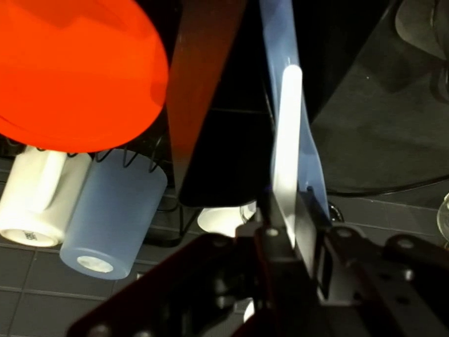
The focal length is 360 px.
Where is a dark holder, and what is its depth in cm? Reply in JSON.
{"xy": [223, 163], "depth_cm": 22.3}
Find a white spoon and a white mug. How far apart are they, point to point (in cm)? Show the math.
White spoon: pixel (288, 128), depth ≈ 14.5 cm
White mug: pixel (38, 198), depth ≈ 34.3 cm
Offset in the image plane ≈ 20.5 cm
Depth offset = 34.3 − 14.5 = 19.8 cm
Distance = √(offset in the image plane² + depth offset²) = √(20.5² + 19.8²) = 28.5 cm
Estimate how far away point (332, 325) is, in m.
0.081
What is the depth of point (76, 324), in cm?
8.4
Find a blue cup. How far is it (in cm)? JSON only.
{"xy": [113, 212], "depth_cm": 35.9}
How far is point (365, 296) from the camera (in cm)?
9.3
